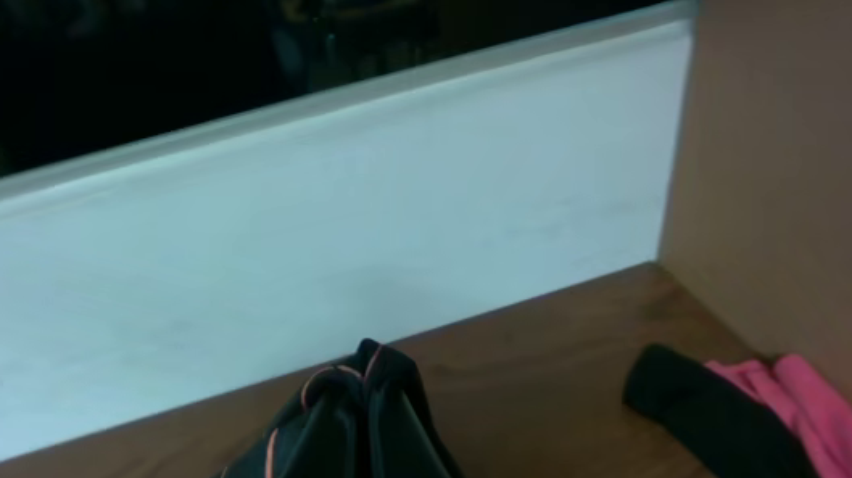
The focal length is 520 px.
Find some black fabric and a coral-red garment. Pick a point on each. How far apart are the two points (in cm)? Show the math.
Black fabric: pixel (727, 428), depth ≈ 54.2 cm
Coral-red garment: pixel (788, 388), depth ≈ 55.6 cm
Difference across the image ≈ 8.5 cm
Depth difference = 55.6 - 54.2 = 1.4 cm
Straight-line distance = √(difference across the image² + depth difference²) = √(8.5² + 1.4²) = 8.6 cm
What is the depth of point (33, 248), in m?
0.563
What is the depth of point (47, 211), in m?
0.545
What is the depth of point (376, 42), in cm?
59.8
